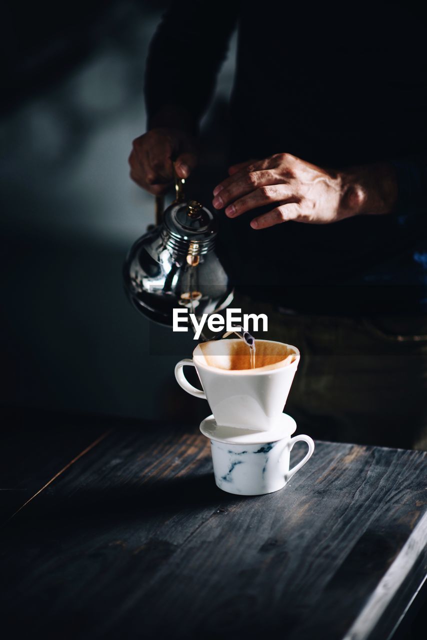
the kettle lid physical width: 0.06 metres.
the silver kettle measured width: 0.12 metres.
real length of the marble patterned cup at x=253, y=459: 0.10 metres.
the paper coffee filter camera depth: 1.09 metres.
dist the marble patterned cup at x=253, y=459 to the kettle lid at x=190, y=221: 0.29 metres.
